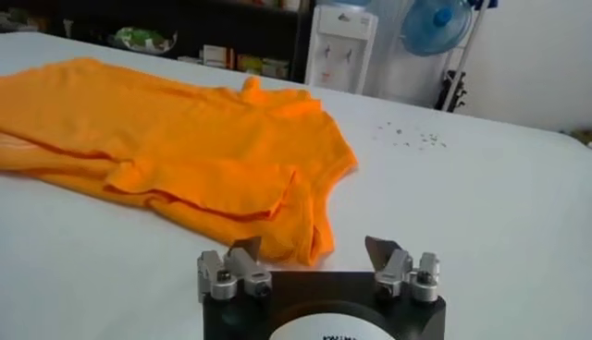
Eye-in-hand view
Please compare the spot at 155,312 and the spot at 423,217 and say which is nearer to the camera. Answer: The nearer to the camera, of the spot at 155,312 and the spot at 423,217, is the spot at 155,312.
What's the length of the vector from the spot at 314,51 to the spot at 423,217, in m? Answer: As the crow flies, the spot at 314,51 to the spot at 423,217 is 1.33 metres.
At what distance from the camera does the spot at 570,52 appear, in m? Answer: In camera coordinates, the spot at 570,52 has a depth of 1.59 metres.
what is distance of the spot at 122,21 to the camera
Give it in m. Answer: The z-distance from the camera to the spot at 122,21 is 1.95 metres.
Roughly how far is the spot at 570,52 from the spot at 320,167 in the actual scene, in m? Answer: Between the spot at 570,52 and the spot at 320,167, the distance is 1.97 metres.
